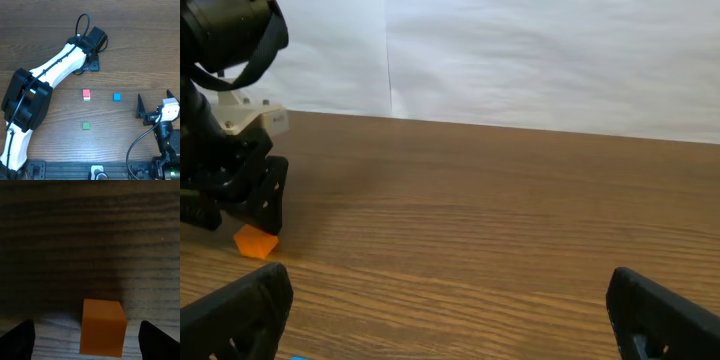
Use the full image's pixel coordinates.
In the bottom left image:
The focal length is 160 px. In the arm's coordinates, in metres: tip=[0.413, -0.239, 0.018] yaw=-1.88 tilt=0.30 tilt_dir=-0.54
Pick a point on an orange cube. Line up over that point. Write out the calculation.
Orange cube: pixel (102, 328)
Going straight down, the gripper lands at: (85, 330)
Gap right in the image ≈ 0.010 m
Gap up in the image ≈ 0.003 m
Image right, in the arm's axes = (cos(yaw), sin(yaw)) = (cos(-1.88), sin(-1.88)) = (-0.304, -0.953)
Image up, in the arm's axes = (-sin(yaw), cos(yaw)) = (0.953, -0.304)
Move = gap right × image right + gap up × image up = 0.010 × (-0.304, -0.953) + 0.003 × (0.953, -0.304) = (0.000, -0.010) m
Goal = tip + move = (0.413, -0.239) + (0.000, -0.010) = (0.413, -0.249) m
Distance to move = √(0.000² + (-0.010)²) = 0.010 m
Already lined up (within 0.02 m)? 0.010 < 0.02, so yes
